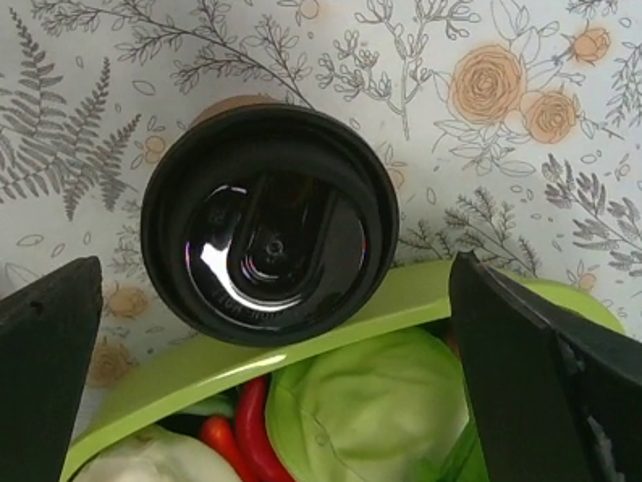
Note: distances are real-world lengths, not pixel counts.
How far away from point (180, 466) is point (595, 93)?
10.47 inches

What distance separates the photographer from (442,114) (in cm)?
31.3

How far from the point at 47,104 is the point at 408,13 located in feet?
0.553

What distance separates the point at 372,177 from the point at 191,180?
59mm

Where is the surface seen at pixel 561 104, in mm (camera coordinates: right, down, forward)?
(122, -70, 325)

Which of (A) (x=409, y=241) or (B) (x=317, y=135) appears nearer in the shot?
(B) (x=317, y=135)

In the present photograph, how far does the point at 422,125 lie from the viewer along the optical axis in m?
0.313

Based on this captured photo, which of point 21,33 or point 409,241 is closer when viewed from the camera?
point 21,33

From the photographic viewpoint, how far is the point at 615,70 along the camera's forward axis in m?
0.323

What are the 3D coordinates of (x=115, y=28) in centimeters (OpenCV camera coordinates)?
(-8.9, -9.2, 26.4)

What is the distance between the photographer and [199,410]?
11.36 inches

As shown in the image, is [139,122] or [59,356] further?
[139,122]

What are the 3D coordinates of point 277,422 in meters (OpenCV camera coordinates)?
(-0.019, 0.076, 0.275)

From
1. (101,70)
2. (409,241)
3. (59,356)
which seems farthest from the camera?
(409,241)

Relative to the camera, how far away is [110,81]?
27.2 centimetres

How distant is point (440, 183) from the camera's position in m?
0.328

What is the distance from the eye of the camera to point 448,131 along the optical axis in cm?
31.7

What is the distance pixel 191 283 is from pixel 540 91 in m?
0.209

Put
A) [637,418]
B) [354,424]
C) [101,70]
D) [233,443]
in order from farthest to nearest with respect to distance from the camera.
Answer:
[233,443] > [101,70] > [354,424] > [637,418]

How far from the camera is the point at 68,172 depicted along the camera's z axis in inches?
11.21

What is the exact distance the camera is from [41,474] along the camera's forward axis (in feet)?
0.370

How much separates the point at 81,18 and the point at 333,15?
111mm

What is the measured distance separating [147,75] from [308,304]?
0.132 meters
